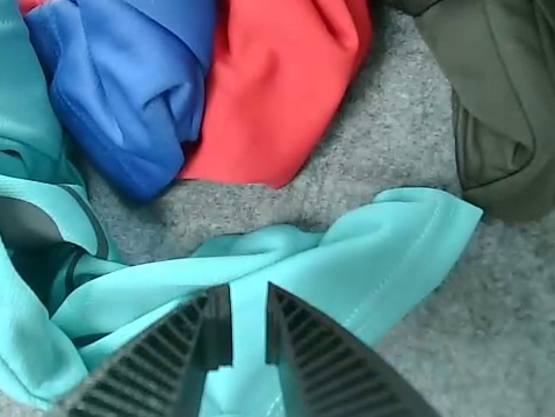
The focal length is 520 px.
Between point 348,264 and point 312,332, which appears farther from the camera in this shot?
point 348,264

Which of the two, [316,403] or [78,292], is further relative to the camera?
[78,292]

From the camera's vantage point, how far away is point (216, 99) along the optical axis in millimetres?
179

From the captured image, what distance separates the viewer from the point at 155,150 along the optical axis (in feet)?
0.584

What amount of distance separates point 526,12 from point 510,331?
0.375 feet

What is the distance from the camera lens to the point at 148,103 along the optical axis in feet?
0.534

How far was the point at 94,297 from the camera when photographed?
0.605 ft

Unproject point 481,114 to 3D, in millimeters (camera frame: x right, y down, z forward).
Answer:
(70, -32, 184)

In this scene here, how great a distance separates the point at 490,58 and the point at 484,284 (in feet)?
0.276

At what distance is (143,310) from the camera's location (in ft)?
0.610

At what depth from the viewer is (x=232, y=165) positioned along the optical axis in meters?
0.191

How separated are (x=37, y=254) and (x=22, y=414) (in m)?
0.083

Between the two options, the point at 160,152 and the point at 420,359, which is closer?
the point at 160,152

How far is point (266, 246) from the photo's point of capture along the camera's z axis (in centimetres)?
19.1

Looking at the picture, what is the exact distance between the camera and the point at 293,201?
219mm

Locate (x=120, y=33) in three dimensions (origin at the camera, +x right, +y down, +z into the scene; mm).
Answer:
(-49, -55, 163)

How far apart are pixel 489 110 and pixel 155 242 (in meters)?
0.140
